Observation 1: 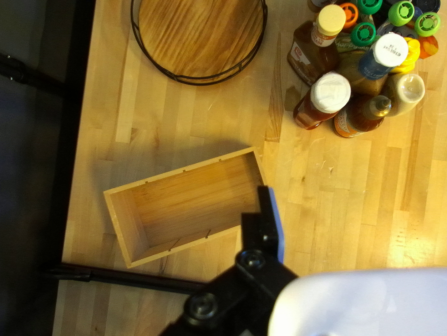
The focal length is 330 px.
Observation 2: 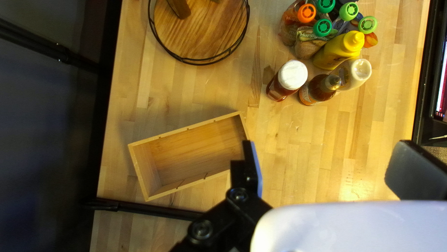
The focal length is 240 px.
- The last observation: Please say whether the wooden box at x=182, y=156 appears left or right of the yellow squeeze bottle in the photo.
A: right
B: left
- B
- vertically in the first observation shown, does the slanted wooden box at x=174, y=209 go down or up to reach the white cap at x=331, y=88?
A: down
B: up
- B
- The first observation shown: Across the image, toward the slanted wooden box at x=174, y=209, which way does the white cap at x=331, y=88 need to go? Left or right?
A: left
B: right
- A
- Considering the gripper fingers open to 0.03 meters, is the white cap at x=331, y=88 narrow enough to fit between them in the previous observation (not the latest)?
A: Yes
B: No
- B
